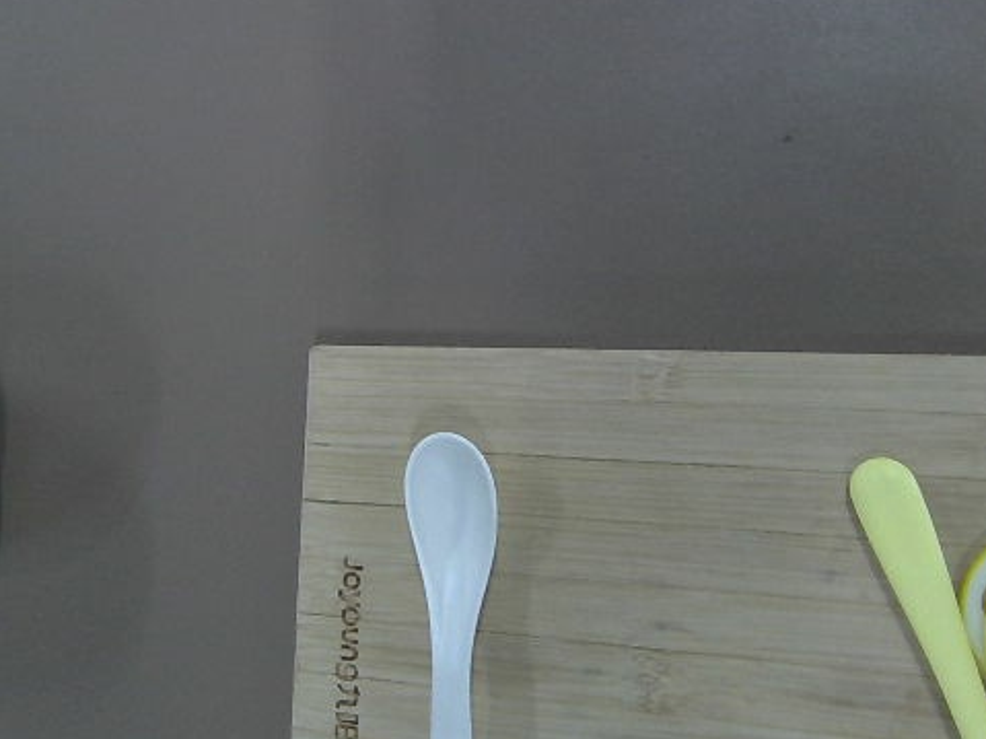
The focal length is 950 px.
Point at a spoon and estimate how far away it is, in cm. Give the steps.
Position in the image: (449, 482)
Opposite edges: (444, 432), (471, 704)
Span in pixels = √((471 − 444)² + (704 − 432)²) = 273 px
Actual span ≈ 10.5 cm
Distance = focal length × actual span ÷ span in pixels = 950 × 10.5 ÷ 273 = 36.5 cm
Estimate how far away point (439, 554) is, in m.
0.363
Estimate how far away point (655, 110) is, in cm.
38.9
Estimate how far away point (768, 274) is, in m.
0.369
